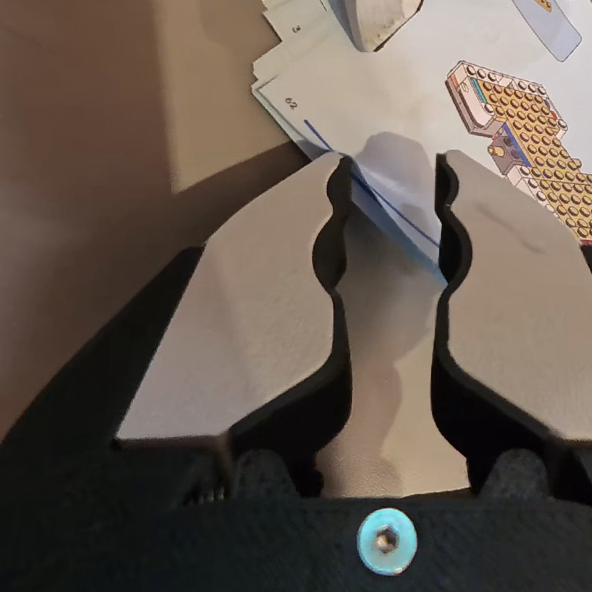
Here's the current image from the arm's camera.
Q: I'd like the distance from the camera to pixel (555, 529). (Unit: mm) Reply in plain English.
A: 52 millimeters.
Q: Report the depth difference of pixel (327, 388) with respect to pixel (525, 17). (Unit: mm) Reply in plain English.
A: Close to -81 millimeters.
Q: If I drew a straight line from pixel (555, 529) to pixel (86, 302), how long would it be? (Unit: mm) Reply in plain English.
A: ~114 millimeters
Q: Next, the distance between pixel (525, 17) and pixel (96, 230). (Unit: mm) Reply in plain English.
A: Best guess: 157 millimeters.
